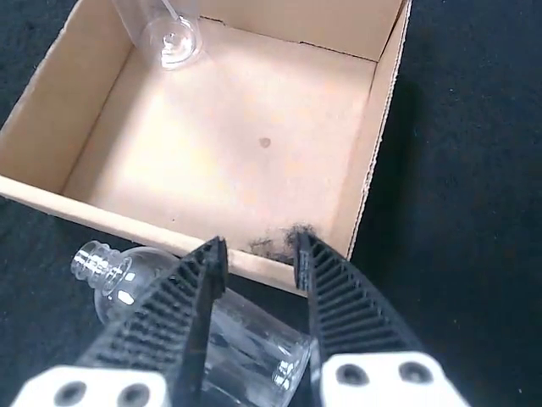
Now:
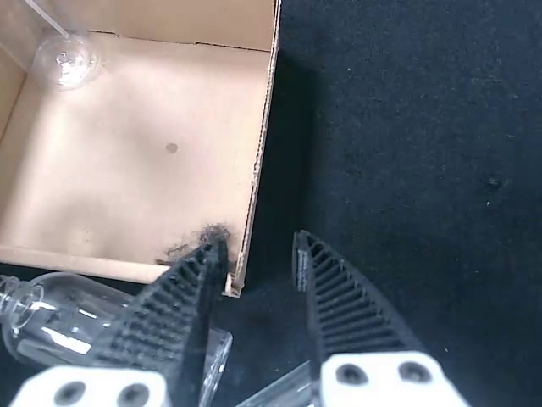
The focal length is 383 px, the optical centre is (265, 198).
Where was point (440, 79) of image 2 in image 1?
out of view
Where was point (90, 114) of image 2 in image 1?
[188, 97]
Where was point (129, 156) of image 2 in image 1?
[222, 144]
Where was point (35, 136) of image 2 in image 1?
[134, 111]
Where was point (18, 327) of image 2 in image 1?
[107, 293]
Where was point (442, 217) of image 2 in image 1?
[531, 255]
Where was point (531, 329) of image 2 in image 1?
out of view
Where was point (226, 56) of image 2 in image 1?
[328, 59]
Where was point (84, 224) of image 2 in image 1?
[172, 203]
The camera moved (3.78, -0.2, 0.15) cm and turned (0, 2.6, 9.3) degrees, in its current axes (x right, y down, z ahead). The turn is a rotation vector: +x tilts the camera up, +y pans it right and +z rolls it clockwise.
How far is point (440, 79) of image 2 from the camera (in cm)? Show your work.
Same point in image 1: out of view, so can't triangulate
Depth by eye: about 22.8 cm
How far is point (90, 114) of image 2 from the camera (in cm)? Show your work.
Same point in image 1: (188, 97)
Lens distortion: small
Corrected for the turn = (188, 97) rotated by (0, -2.6, -9.3) degrees = (154, 111)
Parallax in x = 154 - 90 = 64 px
Pixels from centre = 154 - 265 = -111 px
Depth = (focal length * move right - pixels from centre * move ahead) / parallax = (383 * 3.78 - (-111) * 0.15) / 64 = (1447.74 - (-16.65)) / 64 = 1464.39 / 64 = 22.9 cm
